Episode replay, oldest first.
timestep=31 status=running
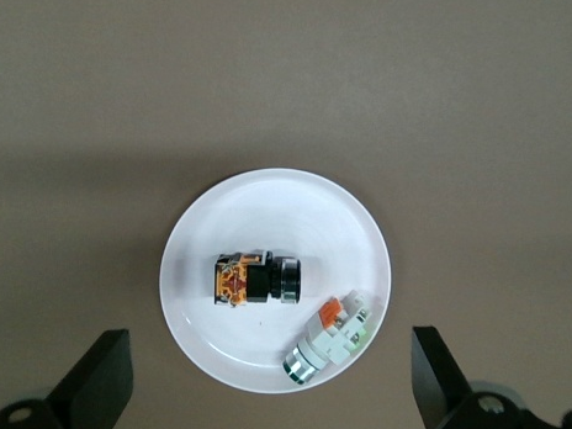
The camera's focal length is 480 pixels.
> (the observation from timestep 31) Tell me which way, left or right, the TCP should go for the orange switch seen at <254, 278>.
left
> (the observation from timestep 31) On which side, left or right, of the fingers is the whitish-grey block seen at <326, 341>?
right
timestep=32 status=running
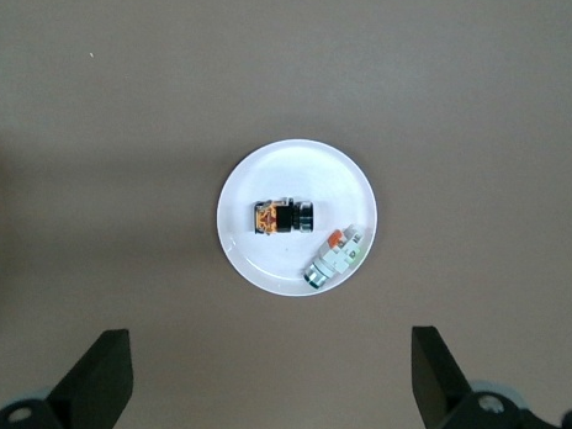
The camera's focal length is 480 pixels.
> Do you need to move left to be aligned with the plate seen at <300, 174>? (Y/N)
N
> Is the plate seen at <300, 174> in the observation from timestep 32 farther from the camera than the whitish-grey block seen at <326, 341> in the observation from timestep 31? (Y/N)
Y
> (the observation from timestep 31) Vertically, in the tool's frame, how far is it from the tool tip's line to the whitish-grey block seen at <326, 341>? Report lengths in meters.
down by 0.10 m
